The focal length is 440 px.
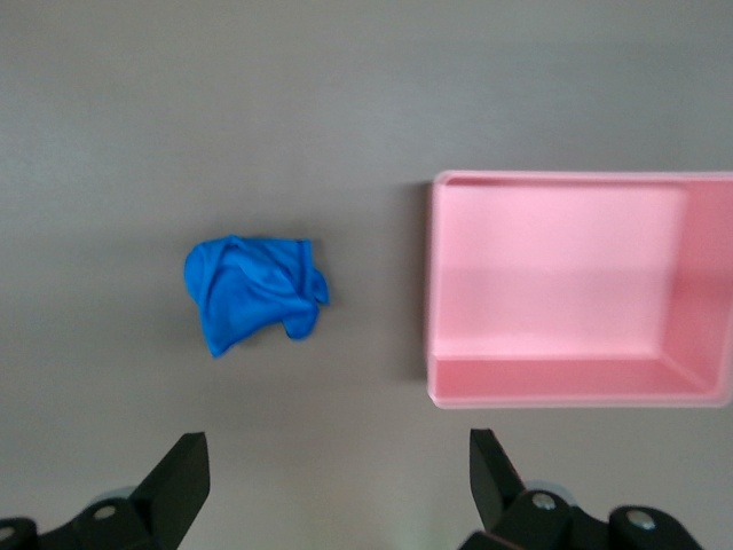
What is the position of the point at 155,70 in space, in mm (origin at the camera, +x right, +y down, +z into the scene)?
(-233, -225, 479)

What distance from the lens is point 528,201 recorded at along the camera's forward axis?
1.686 ft

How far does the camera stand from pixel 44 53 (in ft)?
1.553

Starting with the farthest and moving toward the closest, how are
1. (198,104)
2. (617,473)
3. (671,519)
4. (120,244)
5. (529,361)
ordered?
(617,473) → (529,361) → (120,244) → (198,104) → (671,519)

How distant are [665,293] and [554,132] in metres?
0.247

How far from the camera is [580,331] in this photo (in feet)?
1.818

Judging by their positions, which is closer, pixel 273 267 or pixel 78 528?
pixel 78 528

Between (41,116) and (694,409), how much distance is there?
0.878 metres

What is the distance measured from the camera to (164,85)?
0.482 meters

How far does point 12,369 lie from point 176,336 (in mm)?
217

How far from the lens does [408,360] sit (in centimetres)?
56.1

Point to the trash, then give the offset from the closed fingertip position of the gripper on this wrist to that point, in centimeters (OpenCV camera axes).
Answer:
(252, 290), offset (-12.2, -4.4, 34.1)

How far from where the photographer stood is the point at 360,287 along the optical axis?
0.540 m

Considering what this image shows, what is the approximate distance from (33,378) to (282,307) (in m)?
0.346

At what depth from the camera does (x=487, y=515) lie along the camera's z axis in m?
0.128

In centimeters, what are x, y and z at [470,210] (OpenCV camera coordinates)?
(11.7, -7.7, 51.6)

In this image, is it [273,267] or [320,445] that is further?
[320,445]

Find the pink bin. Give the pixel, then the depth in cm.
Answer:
(572, 395), 49.8 cm

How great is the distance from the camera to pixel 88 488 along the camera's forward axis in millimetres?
598
